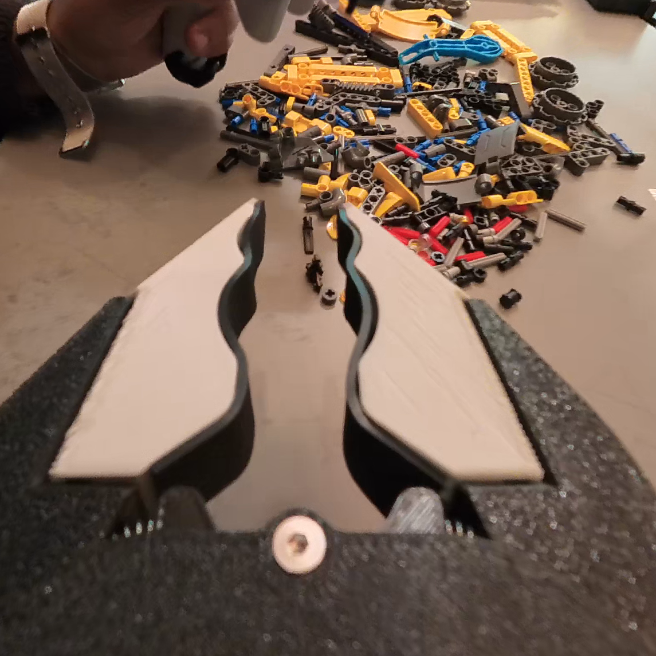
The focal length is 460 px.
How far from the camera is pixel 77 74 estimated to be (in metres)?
0.260

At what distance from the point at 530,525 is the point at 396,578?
0.066 feet

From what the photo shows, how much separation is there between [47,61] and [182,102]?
0.284 feet

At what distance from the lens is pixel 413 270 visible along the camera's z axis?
0.103 metres

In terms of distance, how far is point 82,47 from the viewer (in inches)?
9.60

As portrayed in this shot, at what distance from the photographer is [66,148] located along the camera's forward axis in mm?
262

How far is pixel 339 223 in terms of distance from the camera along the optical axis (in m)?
0.127

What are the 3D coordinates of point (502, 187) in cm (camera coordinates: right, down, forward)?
(10.6, -8.8, 27.4)

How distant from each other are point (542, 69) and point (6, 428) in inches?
16.44

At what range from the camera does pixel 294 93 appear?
307 millimetres

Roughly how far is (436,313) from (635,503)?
41 millimetres

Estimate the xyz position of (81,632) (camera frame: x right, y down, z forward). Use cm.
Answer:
(-2.4, 2.9, 5.0)

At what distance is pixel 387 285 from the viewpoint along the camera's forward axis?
99mm

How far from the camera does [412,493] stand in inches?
2.61

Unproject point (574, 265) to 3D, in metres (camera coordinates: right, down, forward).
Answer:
(0.133, -0.037, 0.254)

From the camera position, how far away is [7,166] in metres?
0.254
